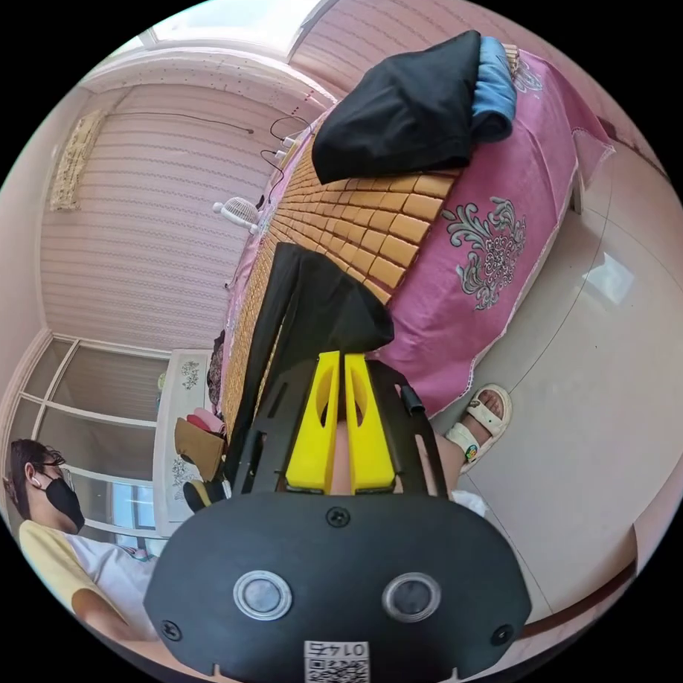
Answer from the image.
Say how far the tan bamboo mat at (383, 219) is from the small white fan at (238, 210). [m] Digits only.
1.272
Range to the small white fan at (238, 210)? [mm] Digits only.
1096
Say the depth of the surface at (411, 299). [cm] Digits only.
25.5
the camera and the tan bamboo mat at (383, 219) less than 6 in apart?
No
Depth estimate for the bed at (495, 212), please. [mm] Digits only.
195
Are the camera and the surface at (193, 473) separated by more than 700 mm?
Yes
